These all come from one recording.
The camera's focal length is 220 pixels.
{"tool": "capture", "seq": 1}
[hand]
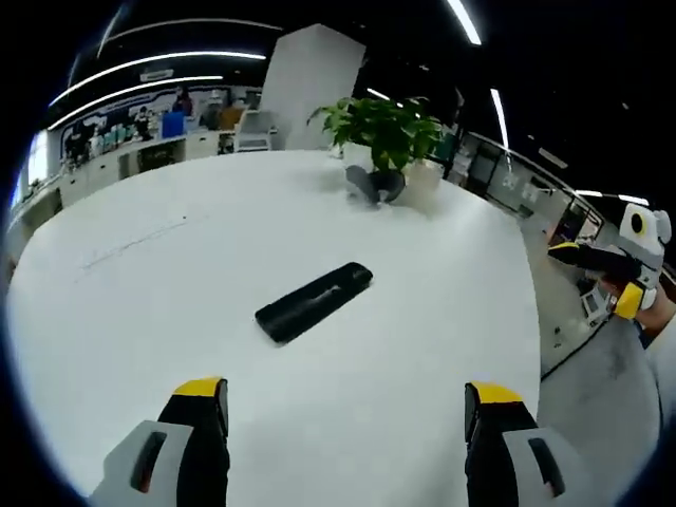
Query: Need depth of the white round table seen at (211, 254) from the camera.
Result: 26.7cm from the camera.
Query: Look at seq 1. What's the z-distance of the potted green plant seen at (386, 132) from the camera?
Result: Looks like 48.4cm.
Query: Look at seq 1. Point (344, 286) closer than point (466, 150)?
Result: yes
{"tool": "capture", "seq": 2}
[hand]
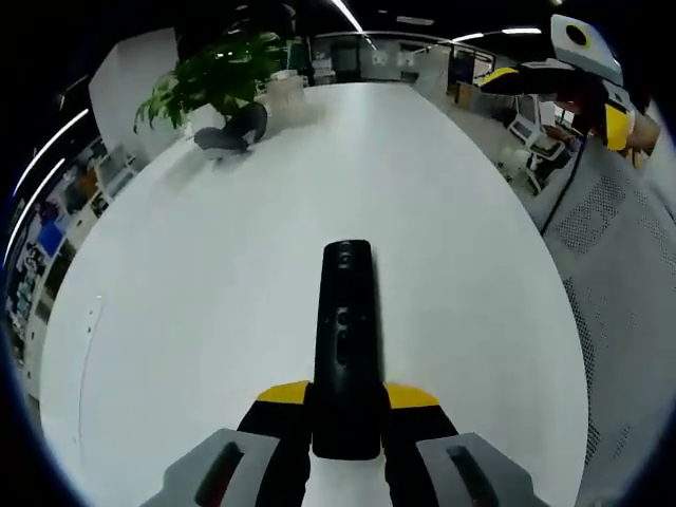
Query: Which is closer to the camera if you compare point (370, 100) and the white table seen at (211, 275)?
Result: That would be the white table seen at (211, 275).
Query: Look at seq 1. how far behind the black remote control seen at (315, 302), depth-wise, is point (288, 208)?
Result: Point (288, 208) is 18.8cm farther back.
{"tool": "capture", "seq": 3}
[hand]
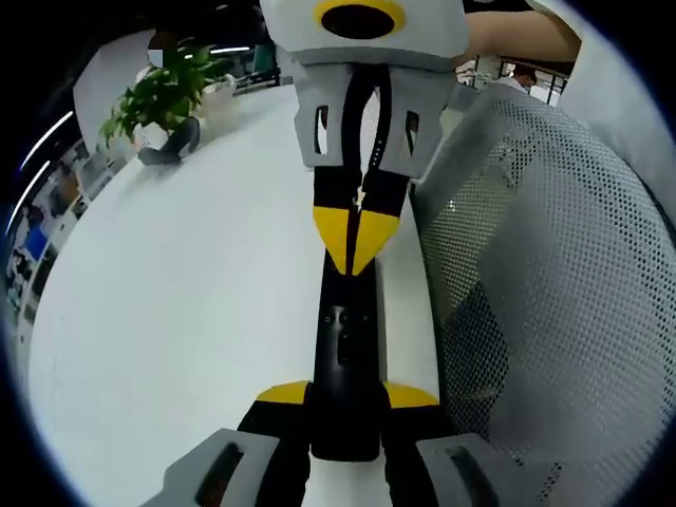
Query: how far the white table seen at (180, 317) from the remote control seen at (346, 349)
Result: 15.3cm
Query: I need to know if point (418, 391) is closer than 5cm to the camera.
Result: no
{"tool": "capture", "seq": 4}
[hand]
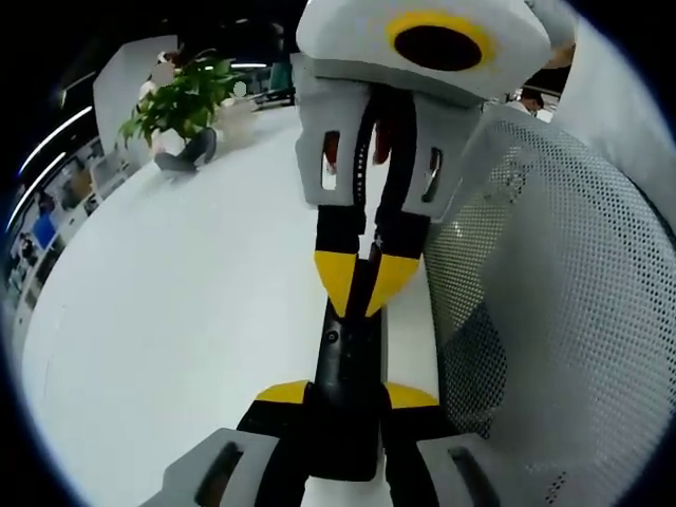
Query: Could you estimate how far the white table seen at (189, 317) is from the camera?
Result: The camera is 16.1cm from the white table seen at (189, 317).
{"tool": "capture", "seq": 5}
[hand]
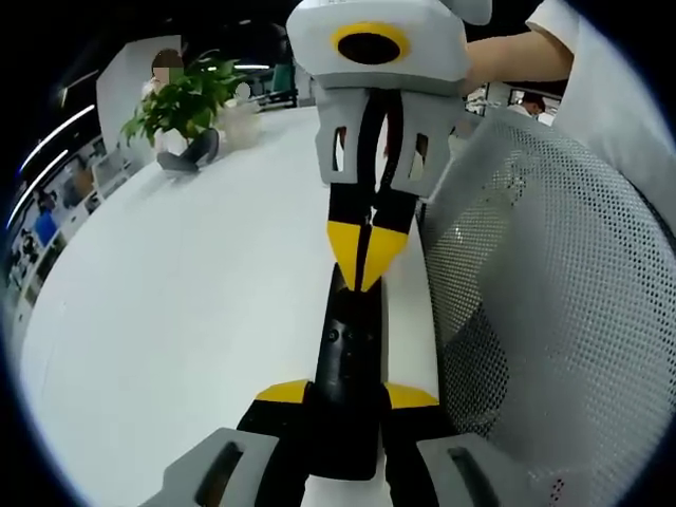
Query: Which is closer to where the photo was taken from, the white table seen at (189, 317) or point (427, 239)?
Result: That's the white table seen at (189, 317).
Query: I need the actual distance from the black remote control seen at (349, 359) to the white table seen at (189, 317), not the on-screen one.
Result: Roughly 14.6cm in a straight line.
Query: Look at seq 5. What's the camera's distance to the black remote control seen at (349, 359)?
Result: Estimated at 13.3cm.
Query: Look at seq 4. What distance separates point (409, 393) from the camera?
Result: Looks like 8.9cm.
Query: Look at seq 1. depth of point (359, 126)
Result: Its depth is about 50.1cm.
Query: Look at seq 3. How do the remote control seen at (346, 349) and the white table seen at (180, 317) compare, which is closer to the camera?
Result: Pretty sure it's the remote control.
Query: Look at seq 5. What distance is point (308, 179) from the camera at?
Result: Roughly 32.1cm.
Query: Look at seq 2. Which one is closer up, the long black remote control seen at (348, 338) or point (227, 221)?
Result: The long black remote control seen at (348, 338) is closer to the camera.
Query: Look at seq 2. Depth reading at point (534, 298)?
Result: 15.3cm or so.
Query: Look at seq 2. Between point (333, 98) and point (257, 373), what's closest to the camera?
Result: Point (257, 373) sits closer.
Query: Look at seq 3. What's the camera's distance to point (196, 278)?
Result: 17.9cm.
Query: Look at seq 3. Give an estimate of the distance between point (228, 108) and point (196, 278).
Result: My estimate is 46.7cm.
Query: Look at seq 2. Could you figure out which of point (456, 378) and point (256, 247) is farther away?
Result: Point (256, 247) lies farther out.
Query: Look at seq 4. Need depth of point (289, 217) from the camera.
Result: Around 24.9cm.
